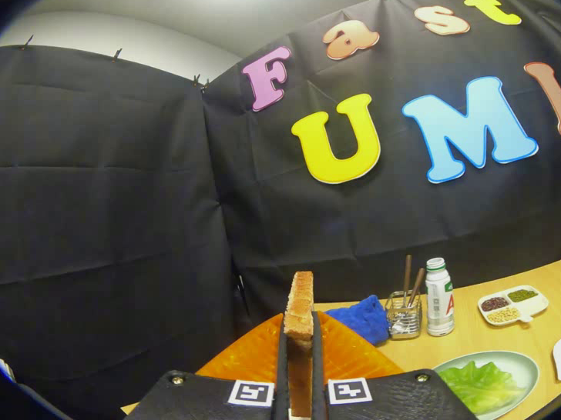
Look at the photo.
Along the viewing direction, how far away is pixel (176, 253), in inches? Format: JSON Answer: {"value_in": 34.7}
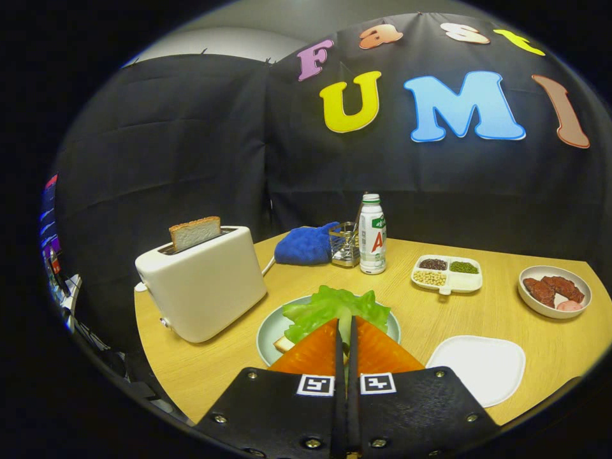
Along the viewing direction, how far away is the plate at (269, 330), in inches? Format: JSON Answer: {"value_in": 10.9}
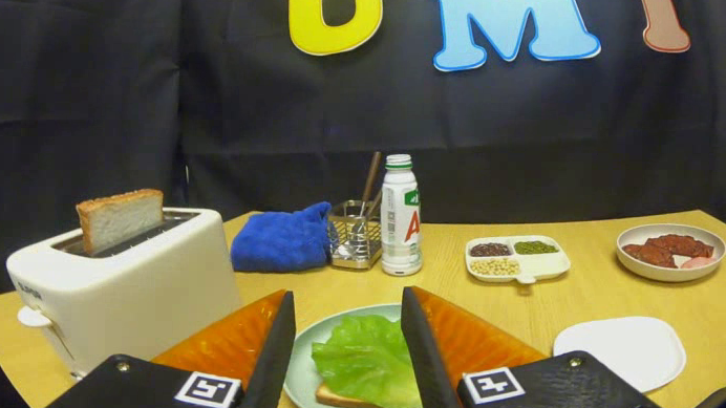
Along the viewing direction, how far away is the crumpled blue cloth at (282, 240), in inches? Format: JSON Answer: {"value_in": 21.3}
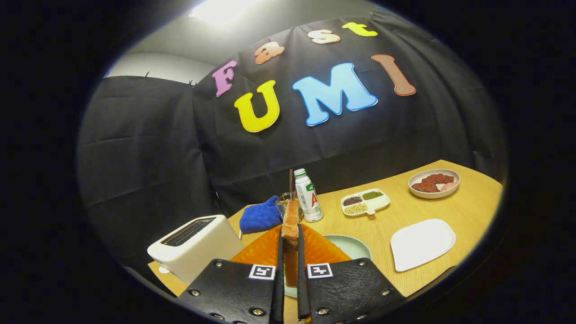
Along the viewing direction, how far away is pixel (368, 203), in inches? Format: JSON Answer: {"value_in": 16.6}
